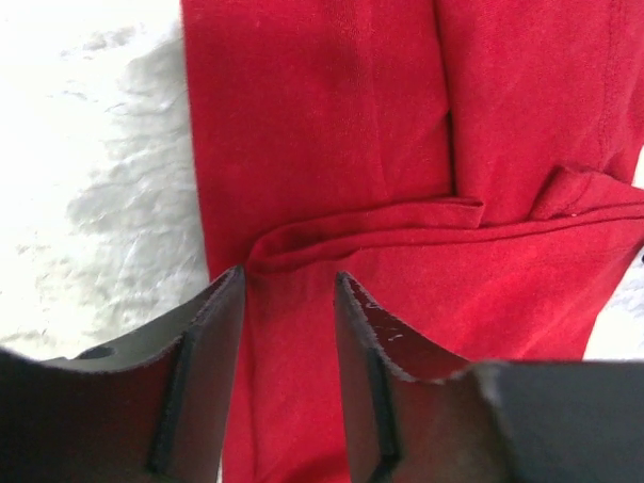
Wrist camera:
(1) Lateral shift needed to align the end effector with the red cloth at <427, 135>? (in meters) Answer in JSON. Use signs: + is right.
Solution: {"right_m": 0.054}
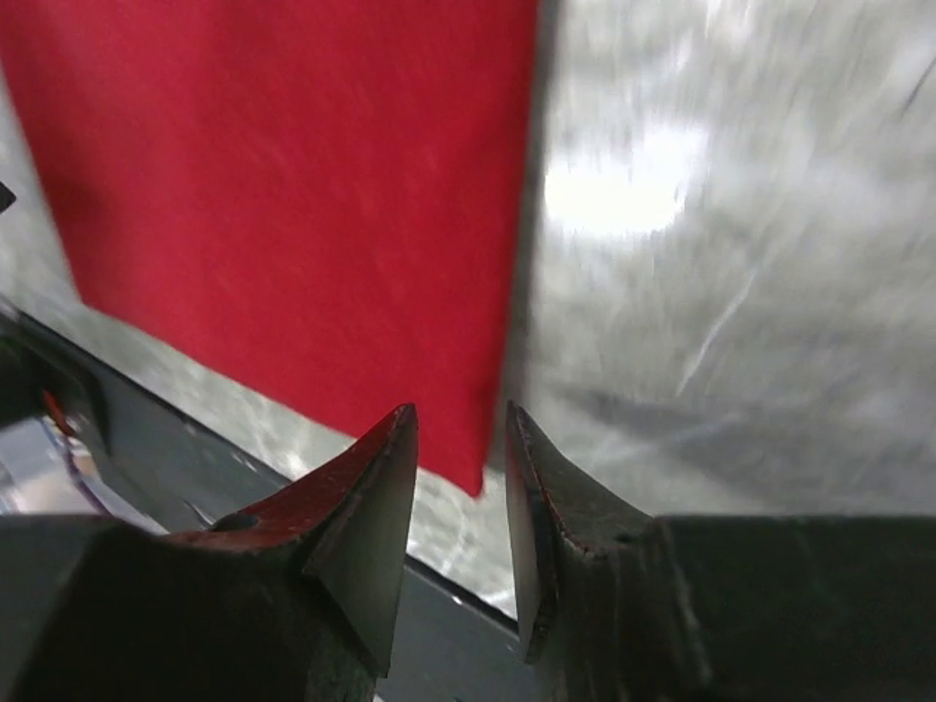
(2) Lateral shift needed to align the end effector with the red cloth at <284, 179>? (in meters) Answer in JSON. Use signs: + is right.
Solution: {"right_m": -0.060}
